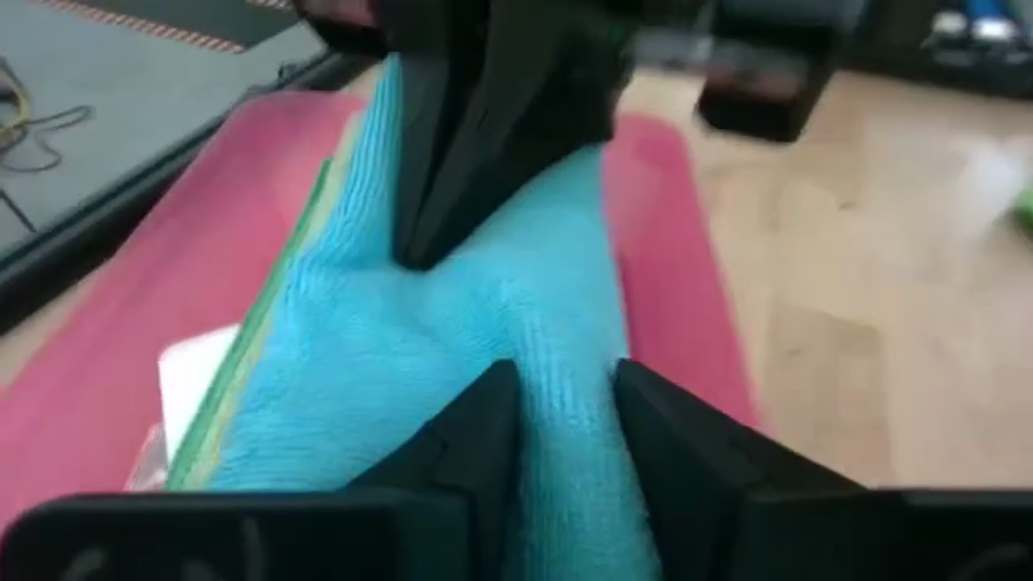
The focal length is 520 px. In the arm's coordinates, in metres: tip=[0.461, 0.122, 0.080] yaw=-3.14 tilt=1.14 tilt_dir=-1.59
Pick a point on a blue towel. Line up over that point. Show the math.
Blue towel: pixel (564, 363)
Where the gripper would land: (569, 386)
Error right in the image ≈ -0.002 m
Error up in the image ≈ 0.000 m
Image right, in the arm's axes = (cos(yaw), sin(yaw)) = (cos(-3.14), sin(-3.14)) = (-1.000, -0.002)
Image up, in the arm's axes = (-sin(yaw), cos(yaw)) = (0.002, -1.000)
Move = error right * image right + error up * image up = -0.002 * (-1.000, -0.002) + 0.000 * (0.002, -1.000) = (0.002, 0.000) m
Target = tip + move = (0.461, 0.122) + (0.002, 0.000) = (0.463, 0.122) m
Length of the move = sqrt(0.002^2 + 0.000^2) = 0.002 m
Lined up to begin with (within 0.02 m)? 0.002 < 0.02, so yes
